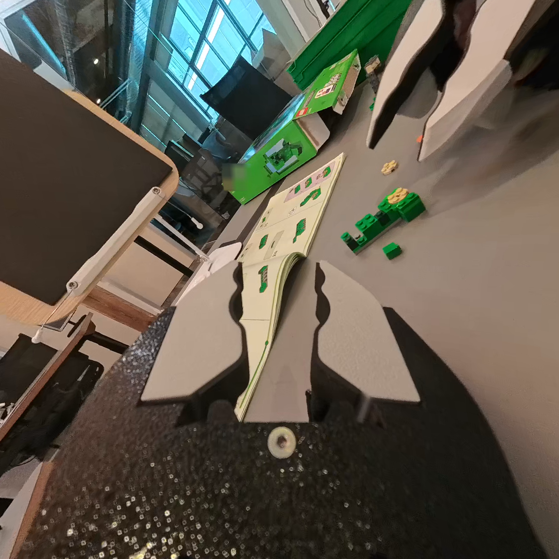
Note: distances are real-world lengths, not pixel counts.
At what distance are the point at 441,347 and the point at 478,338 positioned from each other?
17 millimetres

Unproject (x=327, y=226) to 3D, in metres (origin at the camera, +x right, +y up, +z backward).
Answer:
(0.057, 0.063, -0.279)

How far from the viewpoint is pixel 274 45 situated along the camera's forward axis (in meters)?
3.397

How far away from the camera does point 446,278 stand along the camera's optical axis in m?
0.146

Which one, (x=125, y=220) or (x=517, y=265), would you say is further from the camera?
(x=125, y=220)

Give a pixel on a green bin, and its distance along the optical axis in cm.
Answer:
[348,39], 47.0 cm

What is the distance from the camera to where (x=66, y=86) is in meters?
2.549

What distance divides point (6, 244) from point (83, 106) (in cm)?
25.1

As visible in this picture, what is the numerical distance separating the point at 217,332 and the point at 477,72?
196 millimetres

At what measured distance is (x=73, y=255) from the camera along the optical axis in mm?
348

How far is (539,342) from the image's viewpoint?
0.102 metres

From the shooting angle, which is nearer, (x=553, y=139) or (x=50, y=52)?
(x=553, y=139)

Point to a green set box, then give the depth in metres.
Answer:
(278,157), 0.480 metres

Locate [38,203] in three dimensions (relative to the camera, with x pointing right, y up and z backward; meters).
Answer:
(-0.354, 0.112, -0.344)

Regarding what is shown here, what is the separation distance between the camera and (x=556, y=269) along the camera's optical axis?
112 mm

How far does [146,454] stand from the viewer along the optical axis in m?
0.048

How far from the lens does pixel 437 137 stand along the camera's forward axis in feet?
0.496

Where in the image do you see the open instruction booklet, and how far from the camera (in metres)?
(290, 224), 0.350 metres

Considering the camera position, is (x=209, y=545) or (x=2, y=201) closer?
(x=209, y=545)

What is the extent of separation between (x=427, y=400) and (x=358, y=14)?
0.650m
